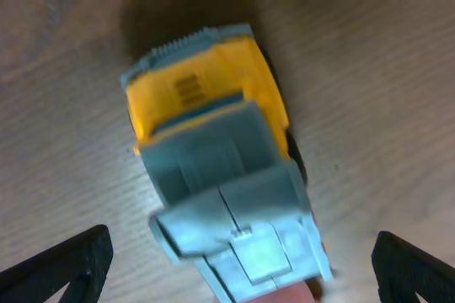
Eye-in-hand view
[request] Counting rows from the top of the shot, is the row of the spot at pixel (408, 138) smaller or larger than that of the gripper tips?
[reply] smaller
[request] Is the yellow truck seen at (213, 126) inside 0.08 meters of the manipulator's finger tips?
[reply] yes
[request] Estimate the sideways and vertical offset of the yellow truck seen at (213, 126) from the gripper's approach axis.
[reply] 0.008 meters to the left, 0.044 meters up
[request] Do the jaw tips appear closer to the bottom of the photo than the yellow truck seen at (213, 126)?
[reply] yes
